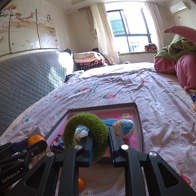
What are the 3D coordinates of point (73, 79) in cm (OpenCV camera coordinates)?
(-28.7, -22.0, 105.6)

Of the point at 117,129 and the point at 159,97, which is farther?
the point at 159,97

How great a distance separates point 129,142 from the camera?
20.1 centimetres

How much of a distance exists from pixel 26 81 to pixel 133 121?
3.159 feet

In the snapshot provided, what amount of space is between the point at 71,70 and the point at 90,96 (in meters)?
1.236

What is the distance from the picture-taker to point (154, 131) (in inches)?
8.13

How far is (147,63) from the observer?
4.019 ft

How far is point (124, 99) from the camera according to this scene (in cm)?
44.2

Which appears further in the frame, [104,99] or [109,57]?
[109,57]

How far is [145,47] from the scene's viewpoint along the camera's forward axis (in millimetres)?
2221

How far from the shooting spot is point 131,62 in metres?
2.524

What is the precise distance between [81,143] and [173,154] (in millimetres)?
212

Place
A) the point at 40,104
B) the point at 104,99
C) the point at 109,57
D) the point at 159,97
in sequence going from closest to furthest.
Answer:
the point at 159,97, the point at 104,99, the point at 40,104, the point at 109,57

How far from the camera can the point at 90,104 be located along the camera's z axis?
0.476m

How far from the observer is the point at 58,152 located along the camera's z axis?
19.4 centimetres

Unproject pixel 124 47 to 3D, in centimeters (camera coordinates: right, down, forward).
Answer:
(93.6, -186.1, 295.1)

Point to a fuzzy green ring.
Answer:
(86,132)

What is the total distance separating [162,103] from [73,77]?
98.1cm
